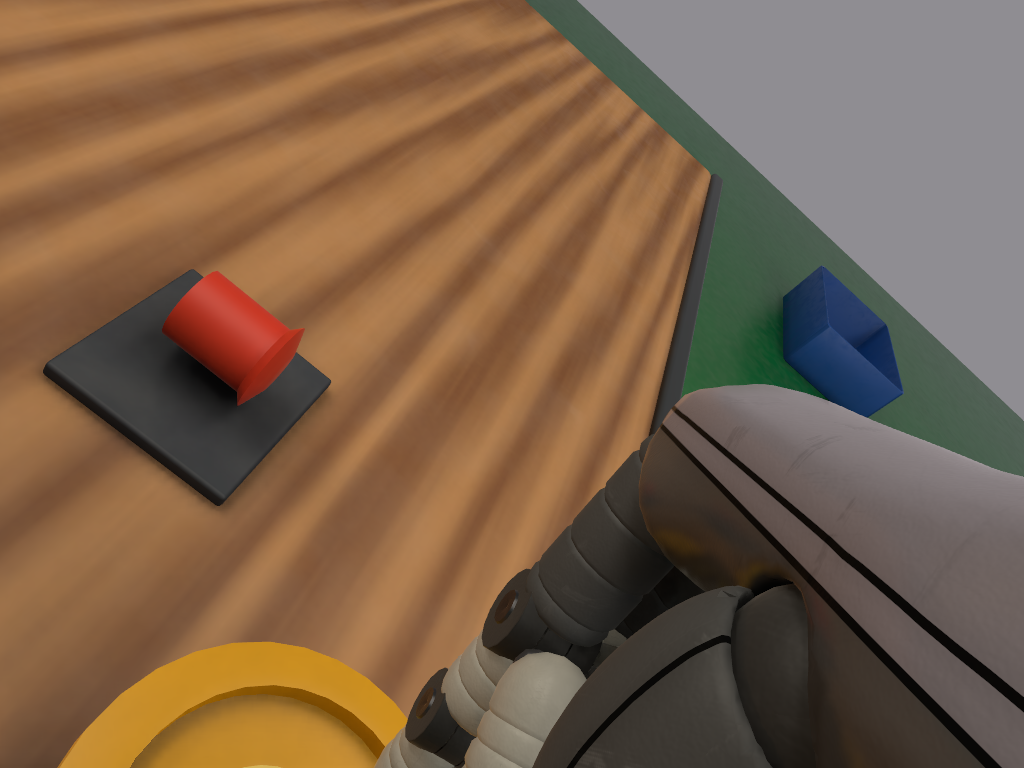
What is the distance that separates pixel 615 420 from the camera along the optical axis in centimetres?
58.2

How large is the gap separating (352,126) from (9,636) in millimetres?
440

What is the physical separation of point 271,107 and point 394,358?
0.706ft

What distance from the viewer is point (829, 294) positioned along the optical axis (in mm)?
3581

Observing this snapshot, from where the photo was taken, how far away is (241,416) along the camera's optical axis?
36.9 centimetres

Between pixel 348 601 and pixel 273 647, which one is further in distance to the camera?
pixel 348 601

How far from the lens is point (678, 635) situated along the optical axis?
0.077m

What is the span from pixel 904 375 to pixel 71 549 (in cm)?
437.7

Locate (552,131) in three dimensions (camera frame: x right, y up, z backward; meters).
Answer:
(0.043, 0.268, -0.857)

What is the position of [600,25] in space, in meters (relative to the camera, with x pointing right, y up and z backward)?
(0.508, 2.058, -4.634)

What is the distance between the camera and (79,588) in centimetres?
28.9

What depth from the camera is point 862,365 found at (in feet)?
10.121

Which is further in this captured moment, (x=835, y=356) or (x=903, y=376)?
(x=903, y=376)

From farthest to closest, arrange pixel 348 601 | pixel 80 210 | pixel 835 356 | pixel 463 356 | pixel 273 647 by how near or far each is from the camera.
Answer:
1. pixel 835 356
2. pixel 463 356
3. pixel 80 210
4. pixel 348 601
5. pixel 273 647

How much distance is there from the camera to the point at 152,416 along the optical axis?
34.0 centimetres

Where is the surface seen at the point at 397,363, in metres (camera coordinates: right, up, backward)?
(-0.067, 0.012, -0.471)

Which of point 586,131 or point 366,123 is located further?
point 586,131

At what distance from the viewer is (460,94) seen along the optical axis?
767mm

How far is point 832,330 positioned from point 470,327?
2801 millimetres

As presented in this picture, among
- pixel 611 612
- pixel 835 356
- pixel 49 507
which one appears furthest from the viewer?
pixel 835 356

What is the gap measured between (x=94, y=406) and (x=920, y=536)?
0.334 metres

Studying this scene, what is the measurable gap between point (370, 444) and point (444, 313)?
0.459ft

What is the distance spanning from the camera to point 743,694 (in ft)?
0.237
